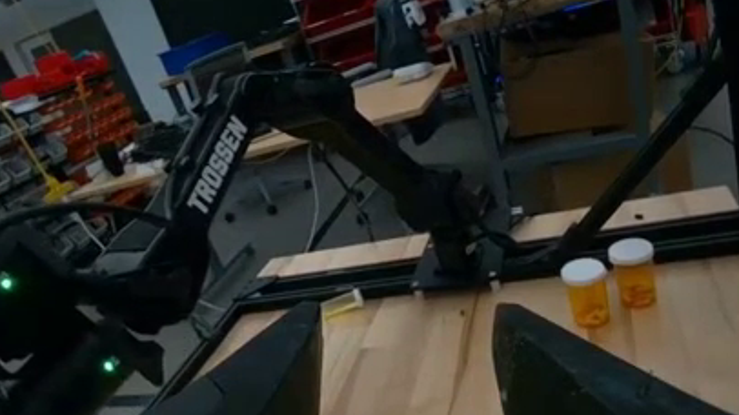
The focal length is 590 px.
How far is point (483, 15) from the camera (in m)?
2.165
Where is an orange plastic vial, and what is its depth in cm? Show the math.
Pixel: (583, 273)
Endpoints: (583, 259), (587, 326)
Apparent size = sqrt((587 - 583)^2 + (326 - 259)^2) = 67 px
Physical size: about 7.5 cm
Distance from the camera = focal length * physical size / apparent size = 590 * 7.5 / 67 = 66.0 cm
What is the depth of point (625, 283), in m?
0.654
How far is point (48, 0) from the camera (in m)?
5.160
